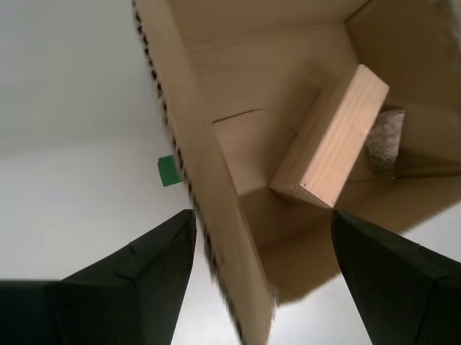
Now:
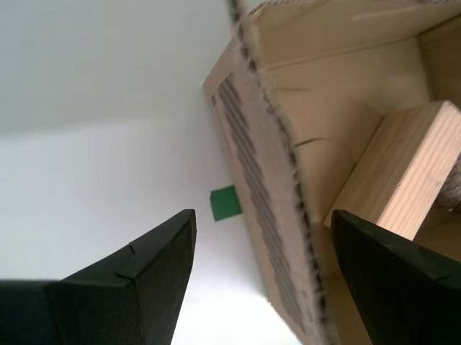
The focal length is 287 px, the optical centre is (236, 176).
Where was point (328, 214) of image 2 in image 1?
[275, 178]
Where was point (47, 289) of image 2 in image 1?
on the gripper
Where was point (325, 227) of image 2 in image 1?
[272, 191]
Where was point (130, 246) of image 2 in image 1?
on the gripper
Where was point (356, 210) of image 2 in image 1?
[292, 166]
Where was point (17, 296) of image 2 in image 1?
on the gripper
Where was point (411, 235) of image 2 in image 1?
[340, 181]
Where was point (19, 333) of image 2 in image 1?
on the gripper
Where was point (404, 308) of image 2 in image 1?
on the gripper
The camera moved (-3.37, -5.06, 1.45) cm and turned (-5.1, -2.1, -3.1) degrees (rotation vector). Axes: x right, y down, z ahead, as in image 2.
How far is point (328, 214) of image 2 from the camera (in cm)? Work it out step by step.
In image 1: (275, 178)
Lens distortion: small
With the camera's turn undone = (275, 178) rotated by (5.1, 2.1, 3.1) degrees = (286, 155)
Shift in y = 155 - 214 = -59 px
Pixels from centre = 155 - 176 = -21 px
Depth = (focal length * move down - pixels from centre * move ahead) / shift = (287 * (-5.06) - (-21) * 1.45) / (-59) = (-1452.22 - (-30.45)) / (-59) = -1421.77 / (-59) = 24.1 cm
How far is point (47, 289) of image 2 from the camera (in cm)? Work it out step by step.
In image 1: it moves with the camera, so can't triangulate
Depth by eye: about 3.5 cm
